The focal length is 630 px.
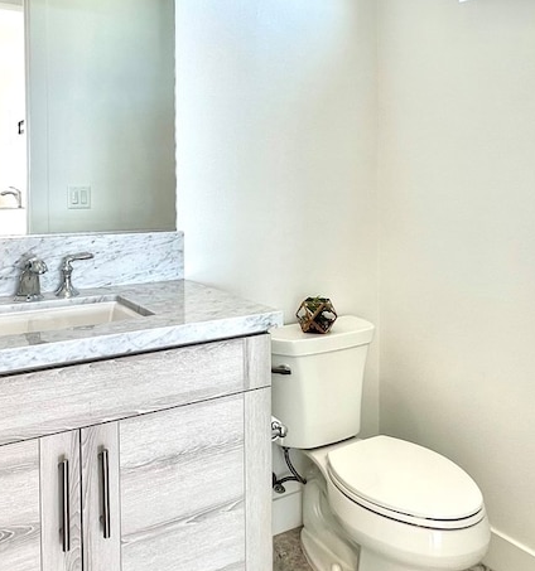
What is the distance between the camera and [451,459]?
2.00m

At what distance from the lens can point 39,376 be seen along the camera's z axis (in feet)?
3.62

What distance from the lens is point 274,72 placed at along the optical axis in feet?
6.46

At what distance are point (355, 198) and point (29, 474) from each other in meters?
1.44

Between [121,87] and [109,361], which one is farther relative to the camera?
[121,87]

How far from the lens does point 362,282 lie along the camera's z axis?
221cm

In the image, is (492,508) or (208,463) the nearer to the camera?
(208,463)

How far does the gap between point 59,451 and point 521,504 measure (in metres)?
1.33

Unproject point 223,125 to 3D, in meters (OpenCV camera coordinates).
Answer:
(-0.13, -0.48, 1.89)

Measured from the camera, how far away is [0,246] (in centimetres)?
157

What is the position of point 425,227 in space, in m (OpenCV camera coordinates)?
(0.52, -0.19, 2.04)

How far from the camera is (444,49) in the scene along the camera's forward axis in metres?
1.95

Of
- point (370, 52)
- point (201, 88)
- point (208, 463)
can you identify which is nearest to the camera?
point (208, 463)

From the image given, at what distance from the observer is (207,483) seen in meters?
1.31

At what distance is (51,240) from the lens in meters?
1.63

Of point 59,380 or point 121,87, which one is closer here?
point 59,380

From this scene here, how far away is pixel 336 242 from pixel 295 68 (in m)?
0.58

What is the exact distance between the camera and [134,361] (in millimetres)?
1196

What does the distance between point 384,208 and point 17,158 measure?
3.95 ft

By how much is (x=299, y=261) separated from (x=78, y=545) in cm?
116

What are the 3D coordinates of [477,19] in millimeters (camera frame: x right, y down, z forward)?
(612, -774, 1843)

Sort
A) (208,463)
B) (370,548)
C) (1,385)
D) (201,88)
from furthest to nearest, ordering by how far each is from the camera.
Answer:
(201,88) > (370,548) > (208,463) > (1,385)

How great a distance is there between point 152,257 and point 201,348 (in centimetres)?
58
